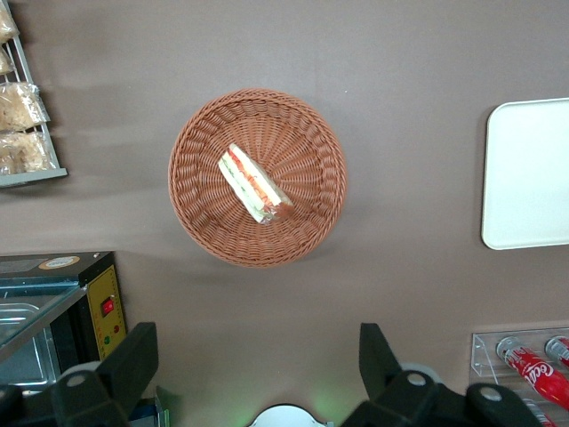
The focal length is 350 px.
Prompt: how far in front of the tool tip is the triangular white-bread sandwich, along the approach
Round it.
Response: ~0.37 m

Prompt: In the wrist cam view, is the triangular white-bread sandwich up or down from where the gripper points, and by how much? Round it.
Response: up by 0.04 m

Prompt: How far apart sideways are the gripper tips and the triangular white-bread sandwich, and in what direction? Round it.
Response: left by 0.04 m

